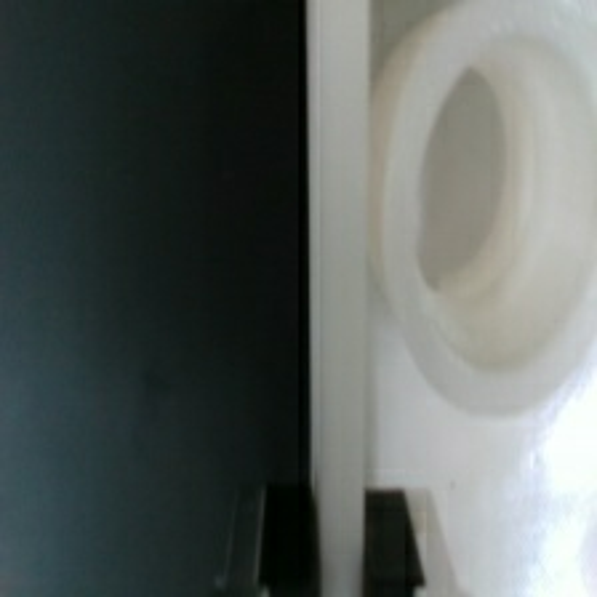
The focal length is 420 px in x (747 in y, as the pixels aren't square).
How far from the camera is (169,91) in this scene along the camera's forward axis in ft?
0.29

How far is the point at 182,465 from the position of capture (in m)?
0.10

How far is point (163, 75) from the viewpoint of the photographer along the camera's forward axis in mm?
87

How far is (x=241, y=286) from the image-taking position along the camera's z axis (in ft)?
0.31

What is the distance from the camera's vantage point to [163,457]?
0.329ft

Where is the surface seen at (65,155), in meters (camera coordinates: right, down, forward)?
(-0.050, -0.016, 0.089)

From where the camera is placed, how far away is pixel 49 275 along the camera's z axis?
93 millimetres

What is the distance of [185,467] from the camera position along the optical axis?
0.330 ft

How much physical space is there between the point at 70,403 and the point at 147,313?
23mm

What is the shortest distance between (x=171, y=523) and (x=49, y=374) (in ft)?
0.11

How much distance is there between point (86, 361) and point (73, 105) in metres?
0.03

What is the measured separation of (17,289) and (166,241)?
3.4 centimetres

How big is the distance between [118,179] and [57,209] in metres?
0.01

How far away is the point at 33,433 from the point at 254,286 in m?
0.06

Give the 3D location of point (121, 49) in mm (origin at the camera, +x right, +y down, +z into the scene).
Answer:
(-37, -28, 86)

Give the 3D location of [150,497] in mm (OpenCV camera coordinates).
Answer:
(-37, 28, 102)

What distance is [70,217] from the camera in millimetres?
91

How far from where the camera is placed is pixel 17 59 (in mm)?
86
